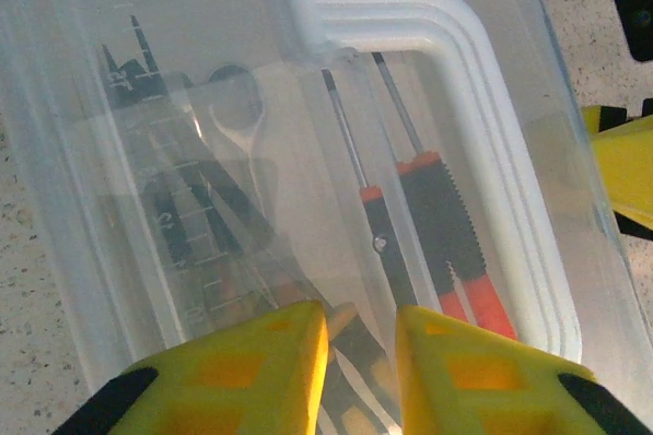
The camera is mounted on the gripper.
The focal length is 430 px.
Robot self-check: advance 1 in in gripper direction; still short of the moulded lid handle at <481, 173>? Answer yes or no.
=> Yes.
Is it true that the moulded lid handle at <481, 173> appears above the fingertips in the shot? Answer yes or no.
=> Yes.
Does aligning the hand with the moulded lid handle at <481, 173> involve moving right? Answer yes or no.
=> Yes.
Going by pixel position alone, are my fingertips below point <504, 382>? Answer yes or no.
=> No.
